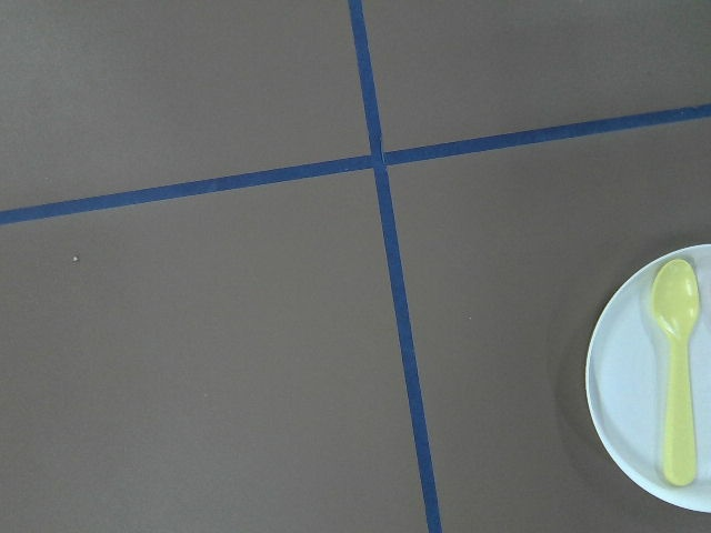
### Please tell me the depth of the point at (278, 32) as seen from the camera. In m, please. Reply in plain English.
Seen from the camera, the point at (278, 32) lies at a depth of 0.405 metres.

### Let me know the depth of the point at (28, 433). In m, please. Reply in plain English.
The camera is separated from the point at (28, 433) by 0.407 metres.

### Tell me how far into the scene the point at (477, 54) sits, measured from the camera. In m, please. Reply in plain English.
The estimated depth of the point at (477, 54) from the camera is 0.401 metres.

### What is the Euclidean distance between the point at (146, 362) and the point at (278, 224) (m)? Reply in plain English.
The 3D distance between the point at (146, 362) and the point at (278, 224) comes to 0.150 metres.

